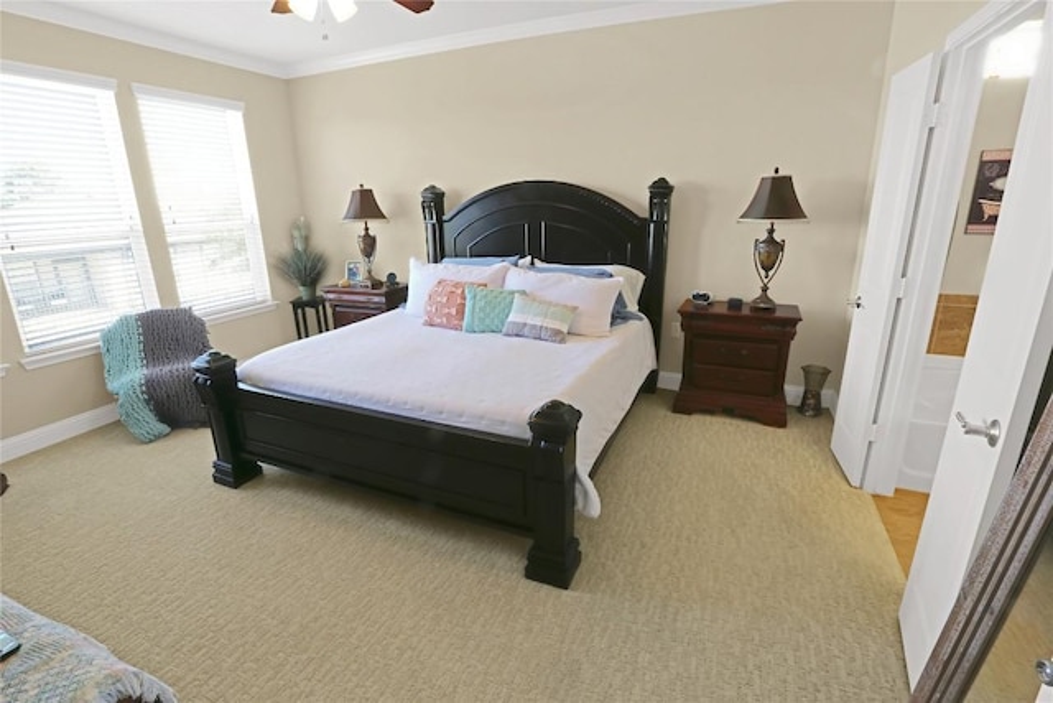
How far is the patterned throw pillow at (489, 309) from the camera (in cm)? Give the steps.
Opposite edges: (464, 308), (512, 308)
Real span: about 29.1 cm
Span in pixels = 512 - 464 = 48 px
Focal length: about 520 px
Distance = focal length * real span / span in pixels = 520 * 29.1 / 48 = 315.2 cm
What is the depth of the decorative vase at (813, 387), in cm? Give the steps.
Opposite edges: (816, 364), (809, 417)
Real span: about 35.3 cm
Span in pixels = sqrt((816 - 809)^2 + (417 - 364)^2) = 53 px
Distance = focal length * real span / span in pixels = 520 * 35.3 / 53 = 346.3 cm
